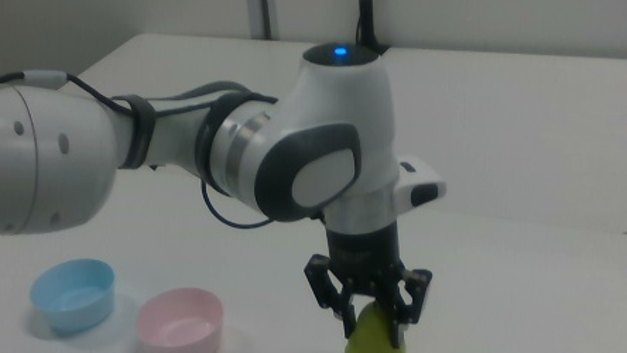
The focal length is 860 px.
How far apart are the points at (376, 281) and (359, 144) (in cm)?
18.4
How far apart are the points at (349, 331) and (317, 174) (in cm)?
29.1
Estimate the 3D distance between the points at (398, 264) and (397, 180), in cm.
11.0
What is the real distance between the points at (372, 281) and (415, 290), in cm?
4.6
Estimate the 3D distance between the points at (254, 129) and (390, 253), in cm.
21.9
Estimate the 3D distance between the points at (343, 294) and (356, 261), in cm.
7.4
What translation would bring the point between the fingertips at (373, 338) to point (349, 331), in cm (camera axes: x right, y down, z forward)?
-2.8, -0.8, -0.1
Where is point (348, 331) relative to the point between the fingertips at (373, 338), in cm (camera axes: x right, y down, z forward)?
-3.0, -0.8, -0.3
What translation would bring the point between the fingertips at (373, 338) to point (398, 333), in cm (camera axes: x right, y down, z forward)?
2.4, -0.9, -3.1
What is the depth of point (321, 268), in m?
0.949
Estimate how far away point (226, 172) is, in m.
0.774
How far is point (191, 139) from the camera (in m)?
0.809
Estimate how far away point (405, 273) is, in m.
0.903
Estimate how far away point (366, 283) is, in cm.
92.2
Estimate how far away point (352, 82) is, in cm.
75.5
